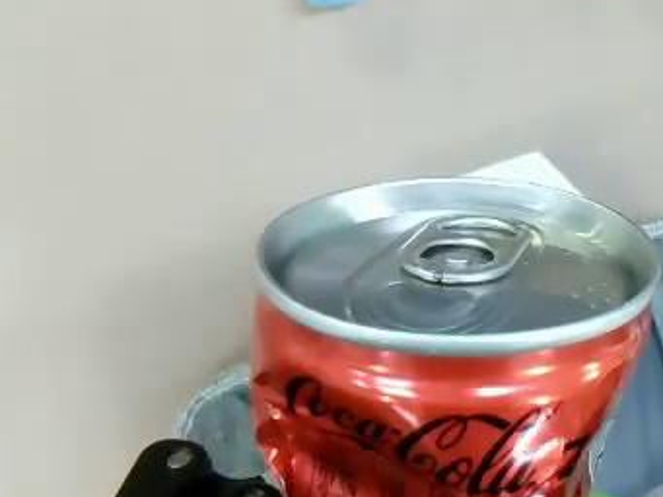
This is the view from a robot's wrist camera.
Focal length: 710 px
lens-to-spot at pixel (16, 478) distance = 359 millimetres.
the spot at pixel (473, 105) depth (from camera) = 368 millimetres.
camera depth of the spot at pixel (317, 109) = 365 millimetres.
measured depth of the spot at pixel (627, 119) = 371 millimetres.
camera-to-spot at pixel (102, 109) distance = 361 millimetres.
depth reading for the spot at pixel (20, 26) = 359 millimetres.
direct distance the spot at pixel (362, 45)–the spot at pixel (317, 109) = 42 millimetres.
